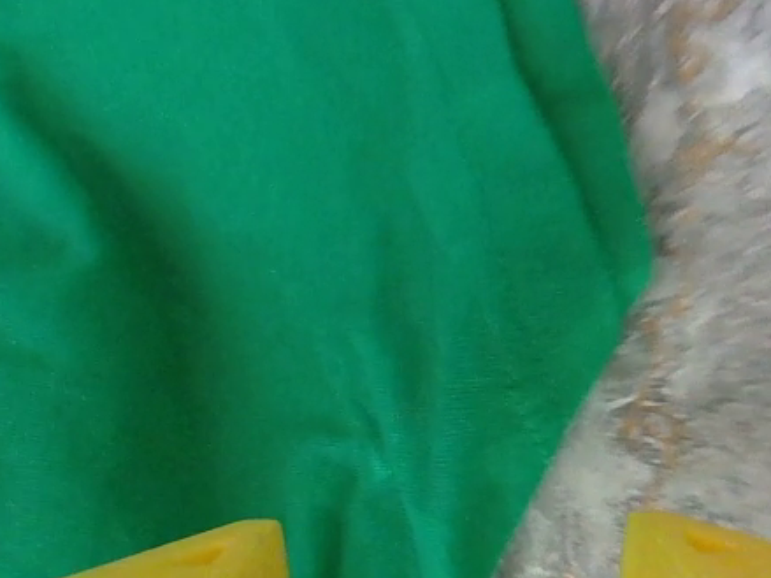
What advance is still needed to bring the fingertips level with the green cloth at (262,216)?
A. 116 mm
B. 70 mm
B. 70 mm
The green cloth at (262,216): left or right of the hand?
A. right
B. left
B. left
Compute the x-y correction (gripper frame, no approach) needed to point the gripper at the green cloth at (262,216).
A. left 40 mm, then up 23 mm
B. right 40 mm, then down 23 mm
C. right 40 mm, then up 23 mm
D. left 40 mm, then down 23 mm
A. left 40 mm, then up 23 mm
